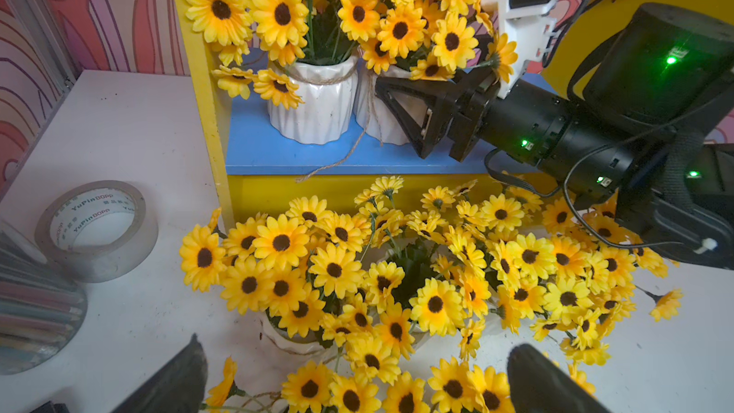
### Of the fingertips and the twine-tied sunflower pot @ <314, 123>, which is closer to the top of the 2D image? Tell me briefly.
The twine-tied sunflower pot @ <314, 123> is closer to the top edge than the fingertips.

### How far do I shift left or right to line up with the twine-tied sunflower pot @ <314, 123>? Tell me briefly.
3.8 cm left to line up with the twine-tied sunflower pot @ <314, 123>.

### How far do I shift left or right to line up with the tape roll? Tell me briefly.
31.0 cm left to line up with the tape roll.

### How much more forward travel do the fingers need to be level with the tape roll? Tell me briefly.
24.7 cm ahead.

